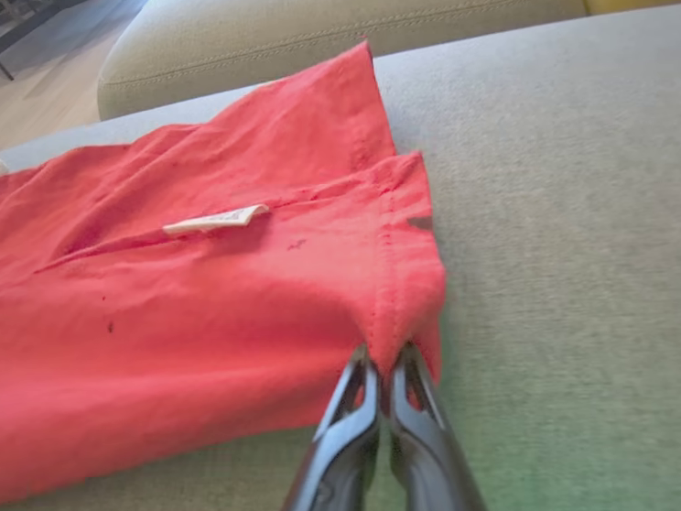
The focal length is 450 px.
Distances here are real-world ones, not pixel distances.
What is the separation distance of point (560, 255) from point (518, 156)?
5.9 cm

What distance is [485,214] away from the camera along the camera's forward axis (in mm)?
172

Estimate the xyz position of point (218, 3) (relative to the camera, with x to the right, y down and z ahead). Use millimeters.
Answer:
(-133, -276, 546)

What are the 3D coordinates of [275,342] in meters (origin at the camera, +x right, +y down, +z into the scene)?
(-0.020, 0.027, 0.140)

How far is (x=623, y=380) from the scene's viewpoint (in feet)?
0.383

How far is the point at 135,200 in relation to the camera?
0.724ft

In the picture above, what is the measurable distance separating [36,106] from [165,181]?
5.624 feet

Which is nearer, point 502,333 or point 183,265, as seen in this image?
point 502,333

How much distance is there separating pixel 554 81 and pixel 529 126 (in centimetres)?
4.2

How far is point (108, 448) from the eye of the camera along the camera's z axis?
0.130m

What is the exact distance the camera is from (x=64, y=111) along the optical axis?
151.1 cm

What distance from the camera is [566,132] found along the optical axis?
0.195 metres

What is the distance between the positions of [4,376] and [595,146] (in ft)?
0.791

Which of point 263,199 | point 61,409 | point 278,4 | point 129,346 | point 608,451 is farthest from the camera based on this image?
point 278,4

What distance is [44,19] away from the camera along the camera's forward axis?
2.185 meters

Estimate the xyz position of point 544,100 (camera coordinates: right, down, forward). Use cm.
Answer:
(9.7, -7.4, 21.8)

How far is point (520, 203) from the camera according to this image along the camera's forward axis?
17.2 cm

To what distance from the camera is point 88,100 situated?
1521mm

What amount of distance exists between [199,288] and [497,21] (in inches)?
16.58

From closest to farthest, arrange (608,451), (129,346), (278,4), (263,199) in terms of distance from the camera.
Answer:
(608,451) → (129,346) → (263,199) → (278,4)

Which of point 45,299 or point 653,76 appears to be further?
point 653,76

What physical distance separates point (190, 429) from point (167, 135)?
6.99 inches

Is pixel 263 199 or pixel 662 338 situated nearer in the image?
pixel 662 338
